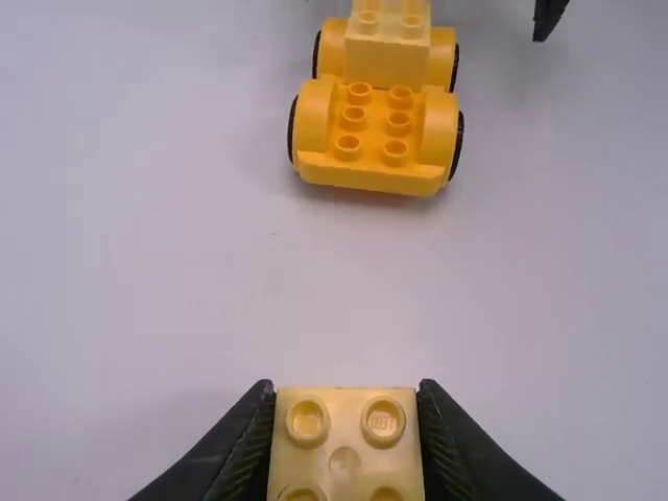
how far to strafe and how far to raise or lower to aim at the block seen at 346,458
Go 0.000 m to the right and 0.004 m down.

